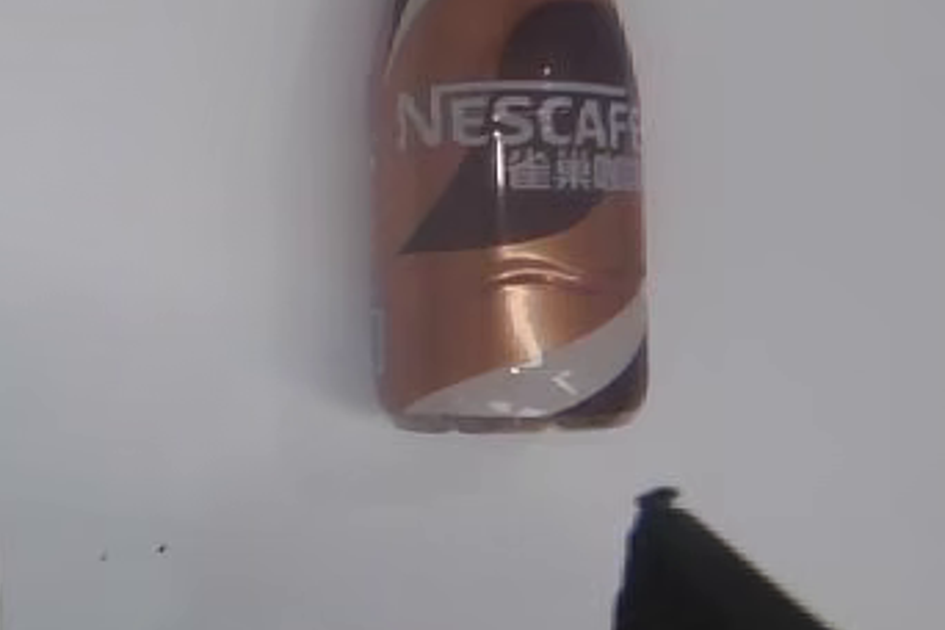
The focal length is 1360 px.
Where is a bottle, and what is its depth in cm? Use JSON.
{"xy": [507, 89], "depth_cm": 26.7}
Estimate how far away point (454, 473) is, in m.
0.319
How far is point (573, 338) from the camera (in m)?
0.265
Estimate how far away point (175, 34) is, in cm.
31.0
